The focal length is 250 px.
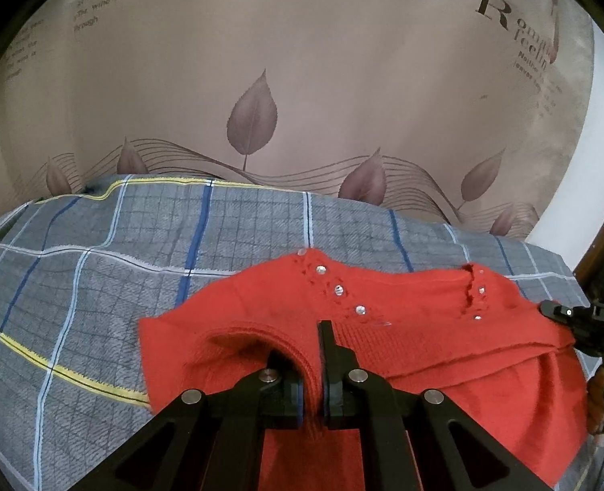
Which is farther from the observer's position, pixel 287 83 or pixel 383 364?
pixel 287 83

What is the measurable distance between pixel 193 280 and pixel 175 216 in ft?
0.259

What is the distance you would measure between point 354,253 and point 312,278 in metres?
0.065

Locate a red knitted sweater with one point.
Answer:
(429, 335)

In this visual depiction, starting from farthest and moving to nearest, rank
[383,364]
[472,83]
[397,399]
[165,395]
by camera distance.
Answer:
[472,83] > [383,364] > [165,395] > [397,399]

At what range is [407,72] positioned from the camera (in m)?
0.184

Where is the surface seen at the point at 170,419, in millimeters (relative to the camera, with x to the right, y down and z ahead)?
(-39, 50, 51)

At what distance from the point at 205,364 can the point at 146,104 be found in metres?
0.255

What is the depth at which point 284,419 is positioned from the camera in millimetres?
62

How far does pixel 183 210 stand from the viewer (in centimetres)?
22.5

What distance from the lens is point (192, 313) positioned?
0.148 meters

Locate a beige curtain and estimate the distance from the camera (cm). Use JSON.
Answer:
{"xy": [309, 90], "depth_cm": 21.1}

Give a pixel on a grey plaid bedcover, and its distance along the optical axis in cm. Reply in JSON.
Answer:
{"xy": [108, 271], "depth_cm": 15.6}

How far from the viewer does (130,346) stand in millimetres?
123

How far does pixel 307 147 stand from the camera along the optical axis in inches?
10.04

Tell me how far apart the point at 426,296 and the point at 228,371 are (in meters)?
0.177

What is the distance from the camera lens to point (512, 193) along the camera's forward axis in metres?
0.273

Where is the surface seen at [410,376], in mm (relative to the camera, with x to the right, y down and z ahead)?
(66, 79, 124)

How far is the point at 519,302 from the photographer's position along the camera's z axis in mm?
199

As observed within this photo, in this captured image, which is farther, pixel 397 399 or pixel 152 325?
pixel 152 325
